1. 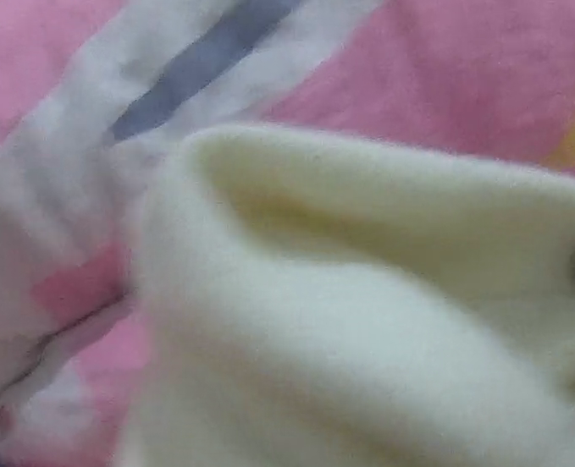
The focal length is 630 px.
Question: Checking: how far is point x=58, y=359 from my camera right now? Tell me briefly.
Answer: Maybe 0.378 m.

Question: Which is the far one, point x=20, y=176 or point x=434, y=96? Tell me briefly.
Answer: Point x=434, y=96 is more distant.

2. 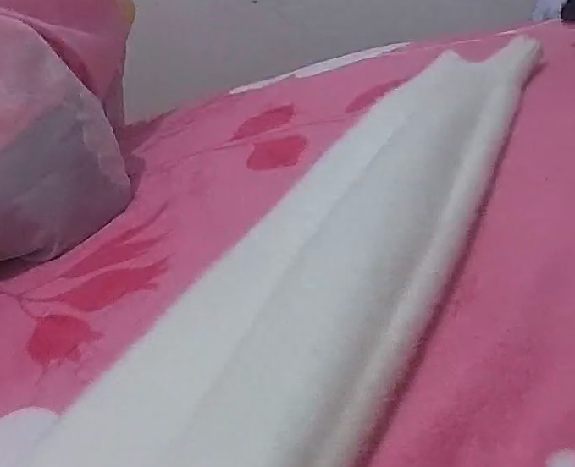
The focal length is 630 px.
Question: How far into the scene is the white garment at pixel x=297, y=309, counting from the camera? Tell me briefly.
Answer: The depth is 0.216 m.

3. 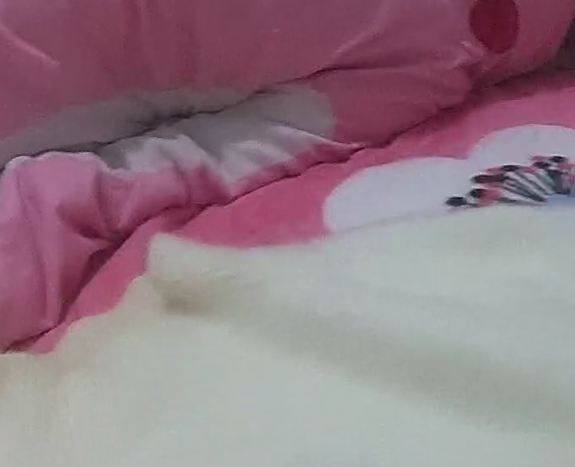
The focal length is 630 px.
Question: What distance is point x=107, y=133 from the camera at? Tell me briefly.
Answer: Its depth is about 0.380 m.

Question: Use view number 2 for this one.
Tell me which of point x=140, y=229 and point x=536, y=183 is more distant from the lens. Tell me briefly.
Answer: Point x=140, y=229, it's more distant.

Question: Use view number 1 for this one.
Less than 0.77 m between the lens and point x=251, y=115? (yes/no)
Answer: Yes

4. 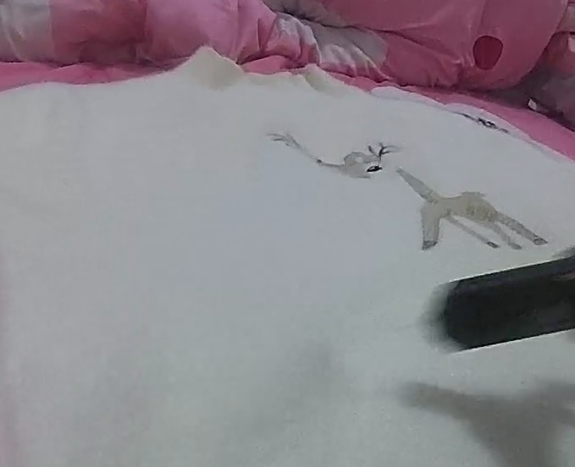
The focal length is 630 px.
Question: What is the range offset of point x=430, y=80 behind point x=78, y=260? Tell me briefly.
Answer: 0.524 m.

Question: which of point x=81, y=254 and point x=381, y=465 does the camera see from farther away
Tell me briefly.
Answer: Point x=81, y=254 is further.

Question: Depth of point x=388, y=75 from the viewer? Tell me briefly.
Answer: Maybe 0.729 m.

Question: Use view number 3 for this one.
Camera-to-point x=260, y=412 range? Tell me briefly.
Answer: That's 0.196 m.

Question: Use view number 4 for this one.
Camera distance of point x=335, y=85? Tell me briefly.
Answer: Estimated at 0.560 m.

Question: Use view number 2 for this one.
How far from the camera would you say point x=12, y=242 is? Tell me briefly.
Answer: 0.435 m.

